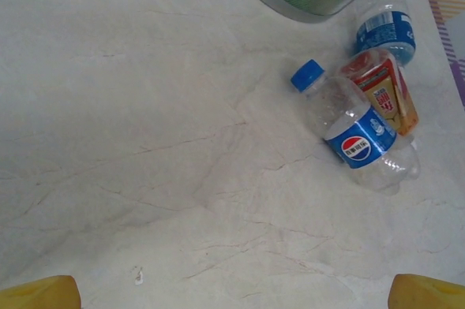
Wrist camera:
distance camera to the bottle seen at (381, 158) - 31 cm.
remaining fingertip advance to the blue label seen at (371, 137) - 21 cm.
the blue label seen at (371, 137) side-to-side offset relative to the gripper - 13 cm right.
the bottle seen at (381, 158) lateral displacement relative to the gripper - 15 cm right.
